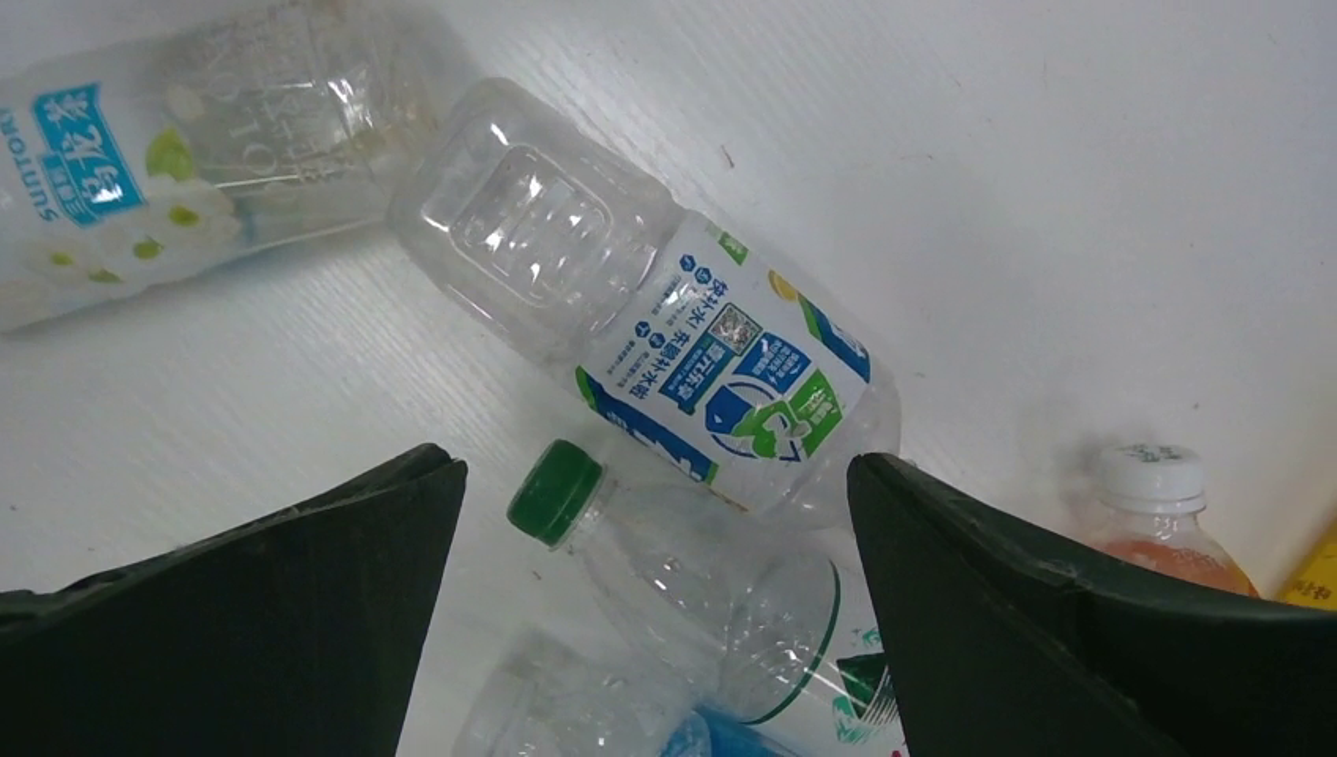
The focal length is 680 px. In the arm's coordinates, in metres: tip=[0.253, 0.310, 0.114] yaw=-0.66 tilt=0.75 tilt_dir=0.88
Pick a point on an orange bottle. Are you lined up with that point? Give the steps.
Orange bottle: pixel (1148, 473)
Where the gripper would land, going straight down: (650, 422)
Error right in the image ≈ 0.167 m
Error up in the image ≈ -0.023 m
Image right, in the arm's axes = (cos(yaw), sin(yaw)) = (cos(-0.66), sin(-0.66)) = (0.790, -0.613)
Image up, in the arm's axes = (-sin(yaw), cos(yaw)) = (0.613, 0.790)
Move = error right * image right + error up * image up = 0.167 * (0.790, -0.613) + (-0.023) * (0.613, 0.790) = (0.118, -0.121) m
Target = tip + move = (0.253, 0.310) + (0.118, -0.121) = (0.371, 0.189) m
Distance to move = sqrt(0.118^2 + (-0.121)^2) = 0.169 m
Lined up (within 0.02 m)? 0.169 >= 0.02, so no
